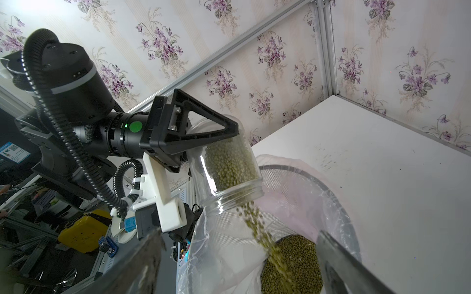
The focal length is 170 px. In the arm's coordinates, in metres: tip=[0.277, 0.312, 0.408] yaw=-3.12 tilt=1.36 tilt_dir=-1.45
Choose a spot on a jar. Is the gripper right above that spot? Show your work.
Jar: at (229, 167)
Where the gripper would land: below the picture
Offset right in the picture ~ -0.026 m
Offset up in the picture ~ 0.091 m
Picture right, in the arm's axes = (cos(yaw), sin(yaw)) = (cos(-3.12), sin(-3.12)) = (-1.000, -0.022)
Picture up, in the arm's axes = (-sin(yaw), cos(yaw)) = (0.022, -1.000)
Move = offset right * picture right + offset up * picture up = -0.026 * (-1.000, -0.022) + 0.091 * (0.022, -1.000) = (0.028, -0.090) m
Target = tip + move = (0.277, 0.312) + (0.028, -0.090) = (0.305, 0.222) m
Distance to move = sqrt(0.028**2 + (-0.090)**2) = 0.094 m
Lined up (within 0.02 m)? 0.094 >= 0.02, so no
